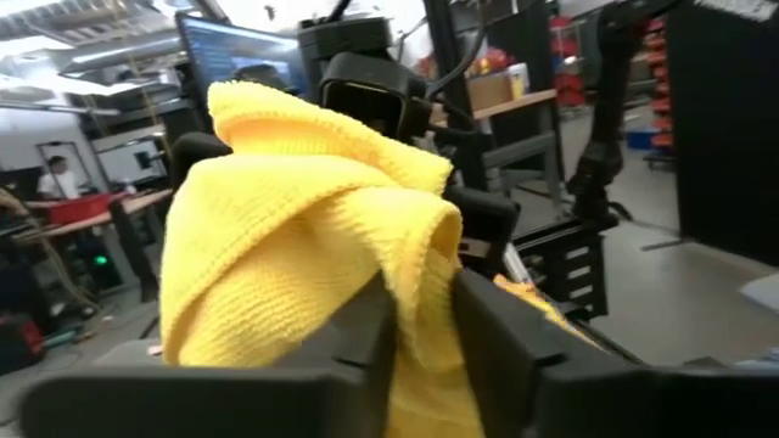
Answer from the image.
**How much do I need to move up or down, in my own frame, to center the gripper on the yellow towel located at [414, 263]?**
1.5 cm up

**What's the horizontal offset of the yellow towel located at [414, 263] from the tool tip in this view?**
0.5 cm left

